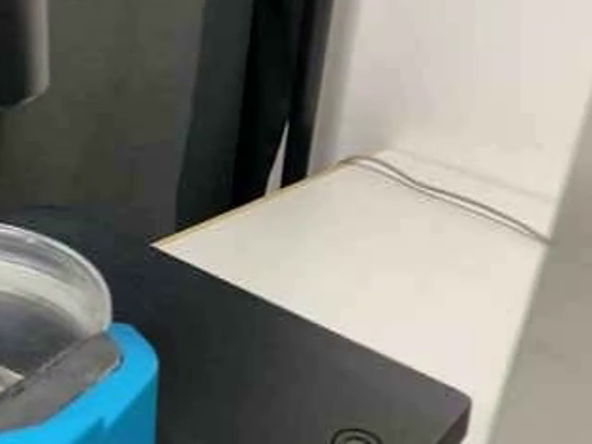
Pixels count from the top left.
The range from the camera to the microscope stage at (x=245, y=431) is 0.197 meters.
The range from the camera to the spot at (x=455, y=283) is 0.640 meters.
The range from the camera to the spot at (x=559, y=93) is 0.753 meters.
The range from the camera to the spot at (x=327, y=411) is 0.208 meters.
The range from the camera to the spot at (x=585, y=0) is 0.726 meters.
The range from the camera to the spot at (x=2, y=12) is 0.145 meters.
